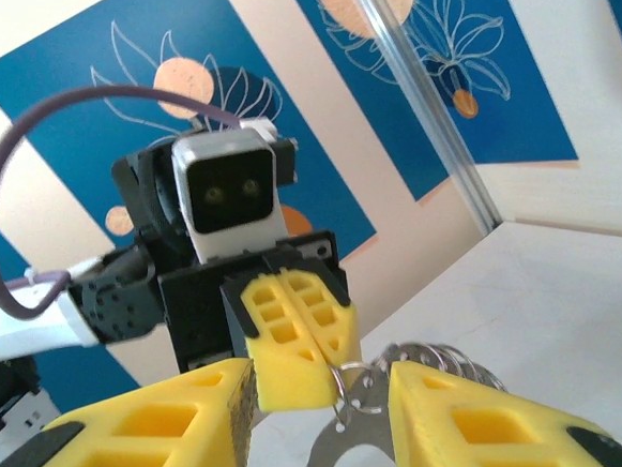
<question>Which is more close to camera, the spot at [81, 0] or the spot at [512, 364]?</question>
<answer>the spot at [512, 364]</answer>
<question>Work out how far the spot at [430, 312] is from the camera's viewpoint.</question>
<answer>761 millimetres</answer>
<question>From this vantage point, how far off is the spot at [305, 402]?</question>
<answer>163 millimetres</answer>
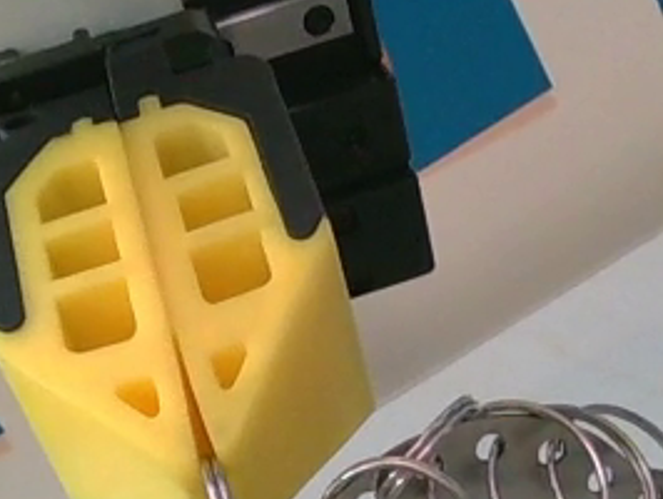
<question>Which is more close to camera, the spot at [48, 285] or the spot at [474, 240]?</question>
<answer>the spot at [48, 285]</answer>
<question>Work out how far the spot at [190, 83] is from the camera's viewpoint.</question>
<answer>157 millimetres</answer>
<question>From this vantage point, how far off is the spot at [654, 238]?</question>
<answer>888 millimetres</answer>
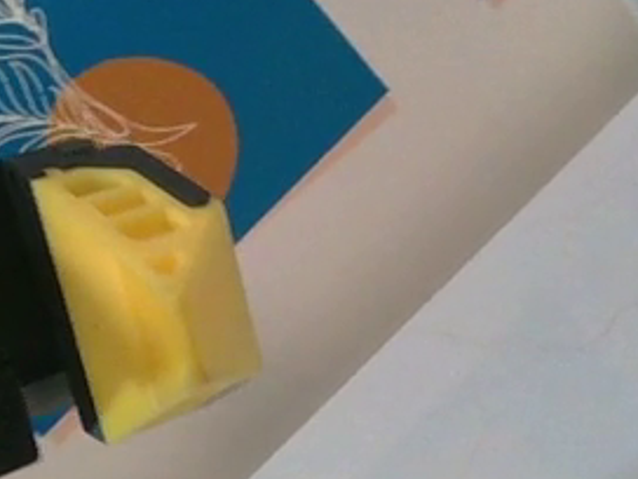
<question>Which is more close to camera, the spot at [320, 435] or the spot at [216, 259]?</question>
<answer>the spot at [216, 259]</answer>
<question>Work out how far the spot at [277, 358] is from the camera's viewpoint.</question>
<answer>812 millimetres</answer>
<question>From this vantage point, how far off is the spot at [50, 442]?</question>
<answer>750 millimetres</answer>
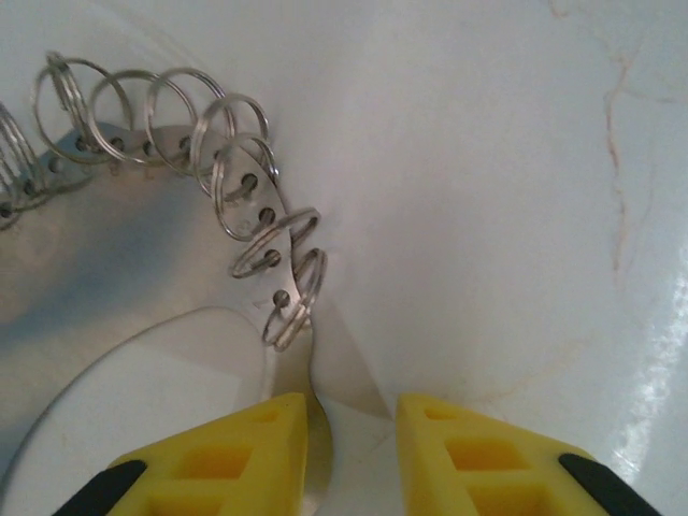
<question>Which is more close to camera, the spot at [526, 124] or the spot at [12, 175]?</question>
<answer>the spot at [526, 124]</answer>
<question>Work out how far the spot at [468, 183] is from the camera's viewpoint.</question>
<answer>91 millimetres</answer>
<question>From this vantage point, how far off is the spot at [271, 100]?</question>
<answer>98 millimetres</answer>
